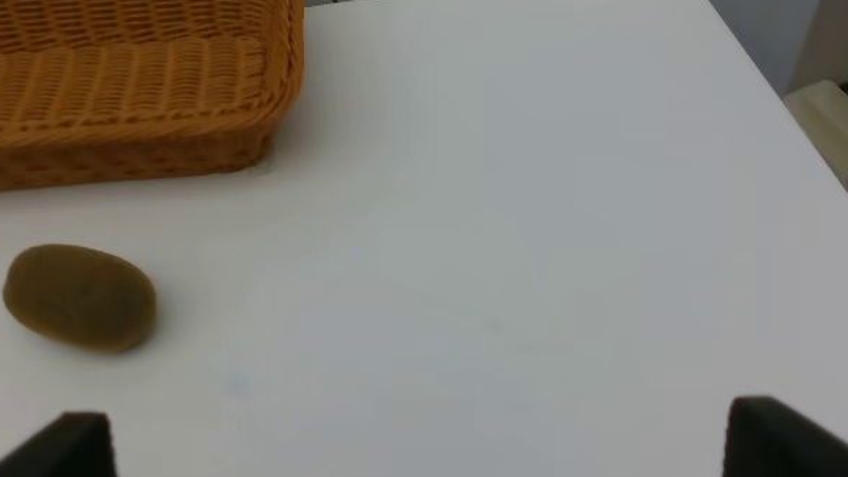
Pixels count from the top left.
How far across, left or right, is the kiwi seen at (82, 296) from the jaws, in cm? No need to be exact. left 16 cm
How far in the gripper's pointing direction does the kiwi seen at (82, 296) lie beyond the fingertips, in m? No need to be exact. roughly 0.29 m
